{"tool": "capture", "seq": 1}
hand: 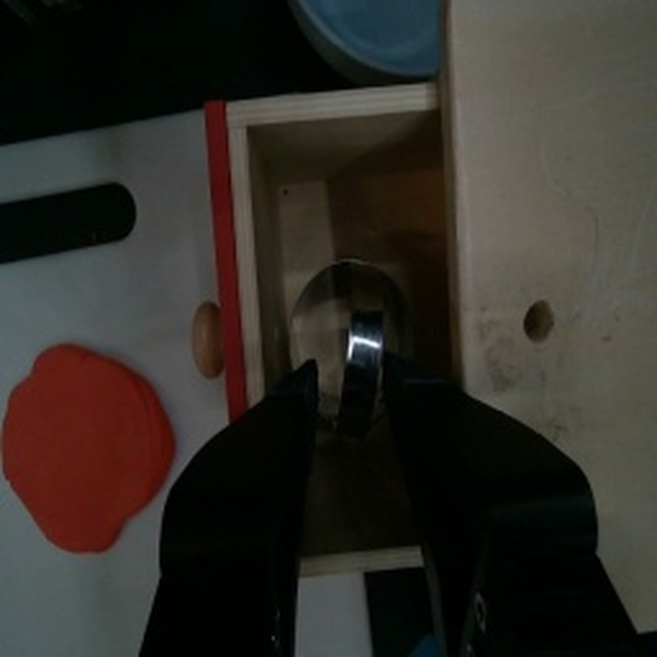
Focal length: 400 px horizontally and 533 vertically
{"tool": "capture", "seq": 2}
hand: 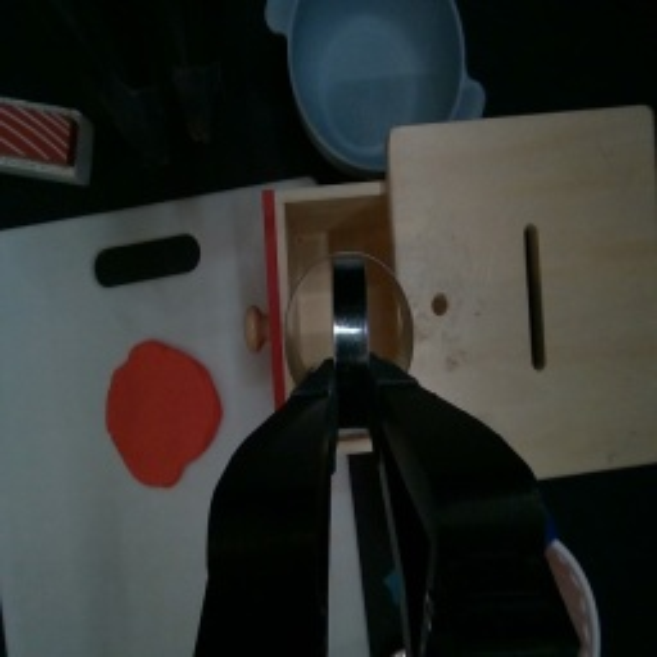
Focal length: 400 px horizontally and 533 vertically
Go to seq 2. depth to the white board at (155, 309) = 0.328 meters
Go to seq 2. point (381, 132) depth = 0.336 meters
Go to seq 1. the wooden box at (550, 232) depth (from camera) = 0.113 meters
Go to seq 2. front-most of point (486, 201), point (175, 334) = point (486, 201)
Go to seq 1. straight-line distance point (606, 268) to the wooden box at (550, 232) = 0.019 meters
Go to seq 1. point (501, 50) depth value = 0.111 meters
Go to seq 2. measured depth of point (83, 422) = 0.321 meters
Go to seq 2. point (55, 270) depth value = 0.325 meters
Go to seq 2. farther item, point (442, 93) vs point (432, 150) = point (442, 93)
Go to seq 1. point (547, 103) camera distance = 0.112 meters
